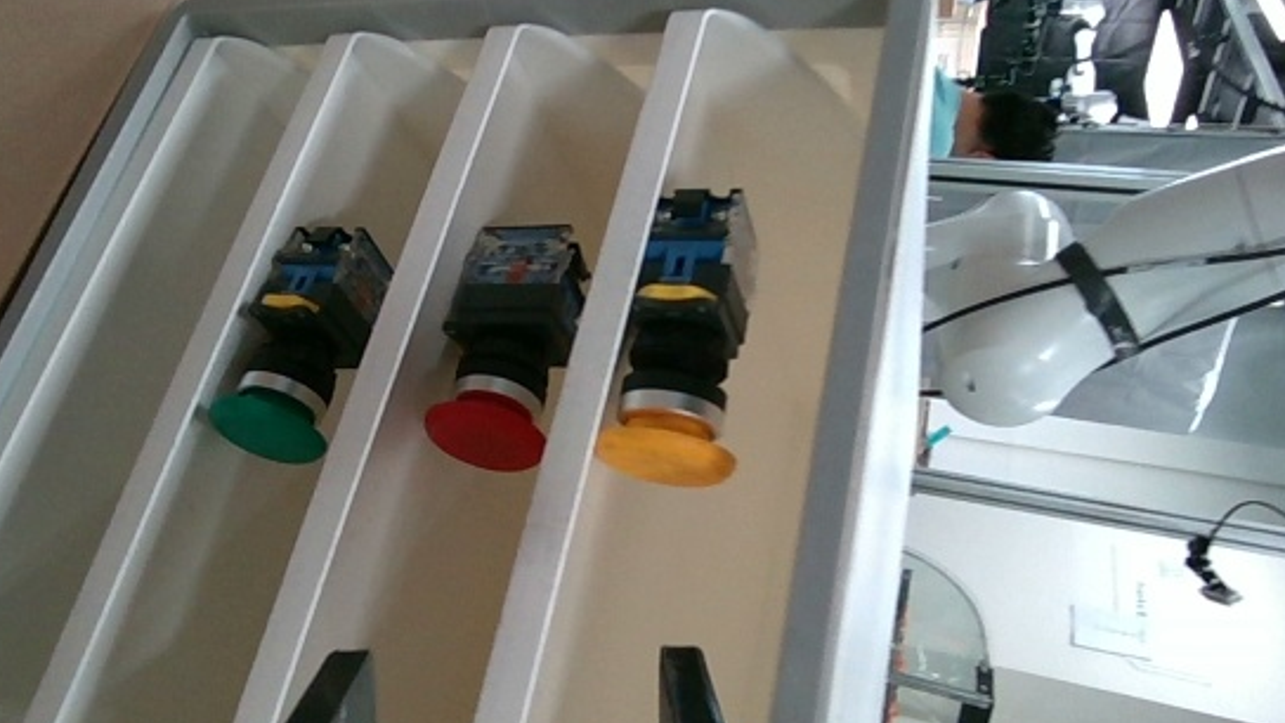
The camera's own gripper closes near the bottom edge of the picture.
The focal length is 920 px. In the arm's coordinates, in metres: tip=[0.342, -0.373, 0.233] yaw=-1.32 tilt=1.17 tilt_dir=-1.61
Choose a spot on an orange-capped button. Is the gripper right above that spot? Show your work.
Orange-capped button: pixel (669, 388)
Spot straight below the gripper: left of the picture
Error right in the picture ≈ 0.095 m
Error up in the picture ≈ 0.023 m
Picture right, in the arm's axes = (cos(yaw), sin(yaw)) = (cos(-1.32), sin(-1.32)) = (0.248, -0.969)
Picture up, in the arm's axes = (-sin(yaw), cos(yaw)) = (0.969, 0.248)
Move = error right × picture right + error up × picture up = 0.095 × (0.248, -0.969) + 0.023 × (0.969, 0.248) = (0.046, -0.086) m
Target = tip + move = (0.342, -0.373) + (0.046, -0.086) = (0.388, -0.459) m
Distance to move = √(0.046² + (-0.086)²) = 0.098 m
Lined up (within 0.02 m)? 0.098 ≥ 0.02, so no
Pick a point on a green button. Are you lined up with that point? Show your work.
Green button: pixel (294, 376)
Spot straight below the gripper: left of the picture
Error right in the picture ≈ 0.096 m
Error up in the picture ≈ 0.007 m
Picture right, in the arm's axes = (cos(yaw), sin(yaw)) = (cos(-1.32), sin(-1.32)) = (0.248, -0.969)
Picture up, in the arm's axes = (-sin(yaw), cos(yaw)) = (0.969, 0.248)
Move = error right × picture right + error up × picture up = 0.096 × (0.248, -0.969) + 0.007 × (0.969, 0.248) = (0.031, -0.091) m
Target = tip + move = (0.342, -0.373) + (0.031, -0.091) = (0.373, -0.464) m
Distance to move = √(0.031² + (-0.091)²) = 0.096 m
Lined up (within 0.02 m)? 0.096 ≥ 0.02, so no
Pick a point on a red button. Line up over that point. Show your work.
Red button: pixel (499, 376)
Spot straight below the gripper: left of the picture
Error right in the picture ≈ 0.108 m
Error up in the picture ≈ 0.012 m
Picture right, in the arm's axes = (cos(yaw), sin(yaw)) = (cos(-1.32), sin(-1.32)) = (0.248, -0.969)
Picture up, in the arm's axes = (-sin(yaw), cos(yaw)) = (0.969, 0.248)
Move = error right × picture right + error up × picture up = 0.108 × (0.248, -0.969) + 0.012 × (0.969, 0.248) = (0.038, -0.102) m
Target = tip + move = (0.342, -0.373) + (0.038, -0.102) = (0.380, -0.475) m
Distance to move = √(0.038² + (-0.102)²) = 0.109 m
Lined up to begin with (within 0.02 m)? 0.109 ≥ 0.02, so no
